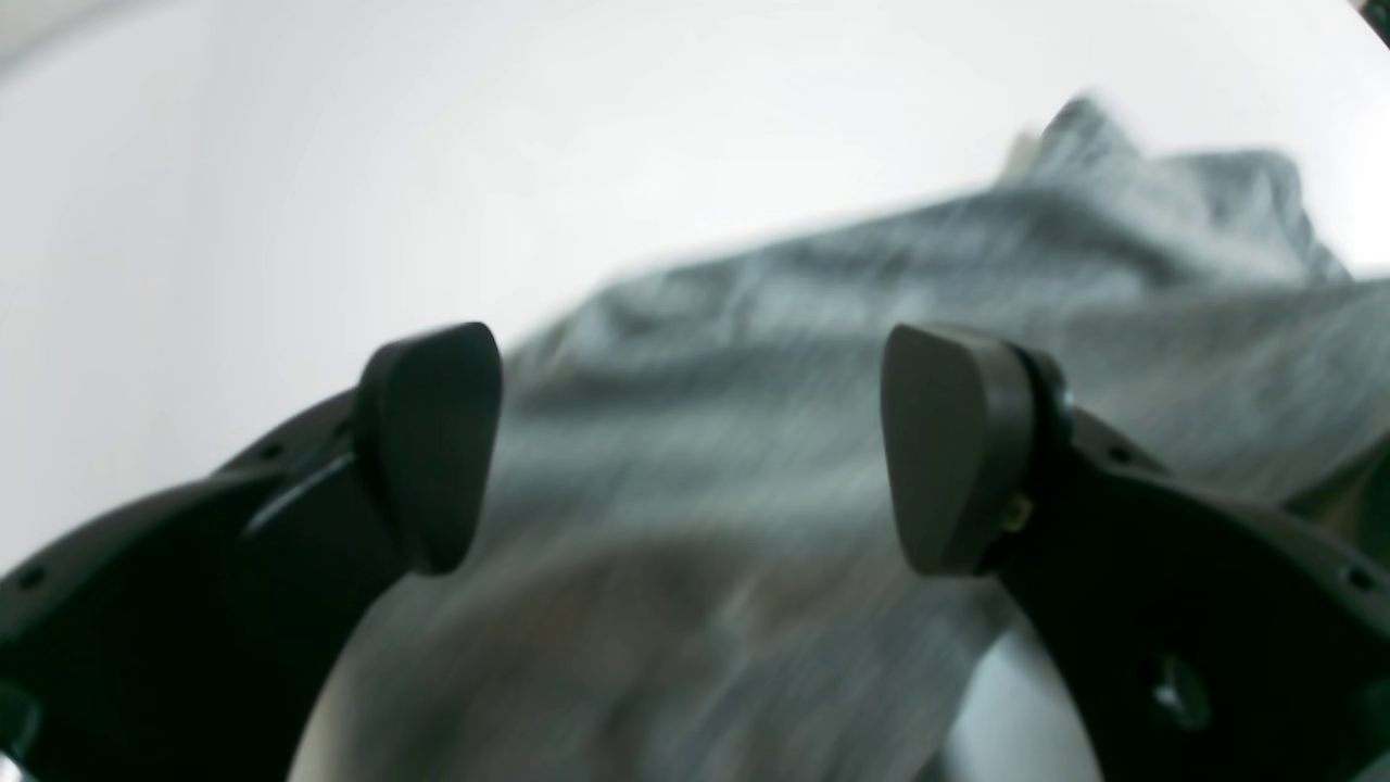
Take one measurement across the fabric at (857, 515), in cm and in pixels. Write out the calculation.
Real span ≈ 17.6 cm
Edge pixels: (751, 249), (945, 736)
Span in pixels = sqrt((945 - 751)^2 + (736 - 249)^2) = 524 px
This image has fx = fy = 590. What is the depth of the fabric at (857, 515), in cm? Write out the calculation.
Depth = focal length * real span / span in pixels = 590 * 17.6 / 524 = 19.8 cm
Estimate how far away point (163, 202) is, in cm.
22.8
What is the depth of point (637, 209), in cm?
24.1
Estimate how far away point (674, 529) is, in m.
0.193
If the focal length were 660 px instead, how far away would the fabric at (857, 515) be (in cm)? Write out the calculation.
Depth = focal length * real span / span in pixels = 660 * 17.6 / 524 = 22.2 cm
